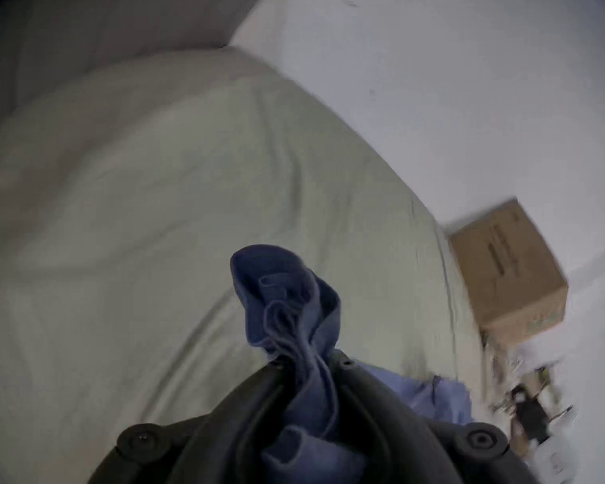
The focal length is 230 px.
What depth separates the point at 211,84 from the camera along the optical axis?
39.5cm

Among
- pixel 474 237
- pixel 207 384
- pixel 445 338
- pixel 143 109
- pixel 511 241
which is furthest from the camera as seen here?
pixel 474 237

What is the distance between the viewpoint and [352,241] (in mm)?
407

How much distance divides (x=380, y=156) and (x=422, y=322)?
2.523 feet

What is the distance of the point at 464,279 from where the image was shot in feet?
3.12

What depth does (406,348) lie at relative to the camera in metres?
0.35

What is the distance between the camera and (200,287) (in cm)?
20.0

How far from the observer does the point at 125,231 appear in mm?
175

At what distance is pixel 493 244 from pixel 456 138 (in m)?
0.58

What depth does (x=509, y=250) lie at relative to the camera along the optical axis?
2.620ft

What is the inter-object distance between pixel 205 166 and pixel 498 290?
117.8 centimetres

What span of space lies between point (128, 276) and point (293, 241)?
20.7 centimetres

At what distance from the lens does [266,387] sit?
0.233ft

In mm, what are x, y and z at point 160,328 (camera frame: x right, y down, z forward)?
(-121, 70, 157)

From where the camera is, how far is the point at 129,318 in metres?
0.14

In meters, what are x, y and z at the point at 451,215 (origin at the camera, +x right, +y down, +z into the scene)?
(0.820, -0.158, 1.072)

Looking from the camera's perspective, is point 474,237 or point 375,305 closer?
point 375,305

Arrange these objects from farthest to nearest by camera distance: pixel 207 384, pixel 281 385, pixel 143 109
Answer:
pixel 143 109 → pixel 207 384 → pixel 281 385

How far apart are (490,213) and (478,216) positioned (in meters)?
0.08

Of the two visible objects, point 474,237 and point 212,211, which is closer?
point 212,211

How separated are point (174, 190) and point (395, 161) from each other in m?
0.96

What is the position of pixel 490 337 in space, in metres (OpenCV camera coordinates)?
(0.838, 0.413, 0.708)

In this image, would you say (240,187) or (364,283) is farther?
(364,283)
